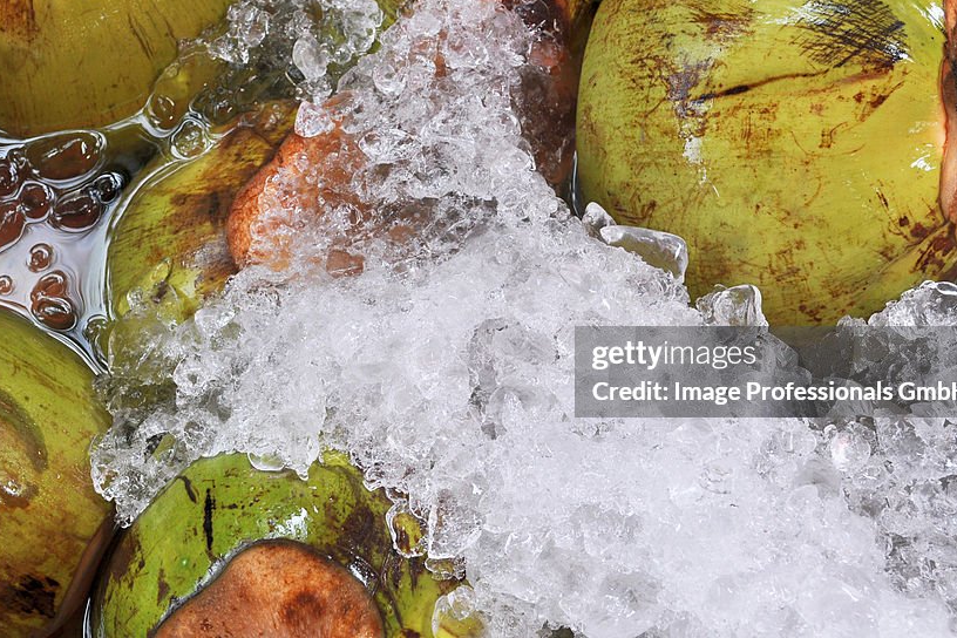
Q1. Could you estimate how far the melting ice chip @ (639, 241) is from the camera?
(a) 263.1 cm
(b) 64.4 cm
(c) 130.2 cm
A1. b

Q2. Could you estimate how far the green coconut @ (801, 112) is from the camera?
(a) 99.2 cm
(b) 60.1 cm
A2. b

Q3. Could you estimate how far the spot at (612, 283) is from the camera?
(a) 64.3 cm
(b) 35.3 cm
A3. a

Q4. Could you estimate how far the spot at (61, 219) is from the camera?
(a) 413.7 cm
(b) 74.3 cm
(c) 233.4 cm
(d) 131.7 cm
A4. b

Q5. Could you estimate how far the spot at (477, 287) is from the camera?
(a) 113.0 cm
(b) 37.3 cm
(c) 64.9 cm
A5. c

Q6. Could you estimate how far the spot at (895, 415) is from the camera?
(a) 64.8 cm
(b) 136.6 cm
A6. a

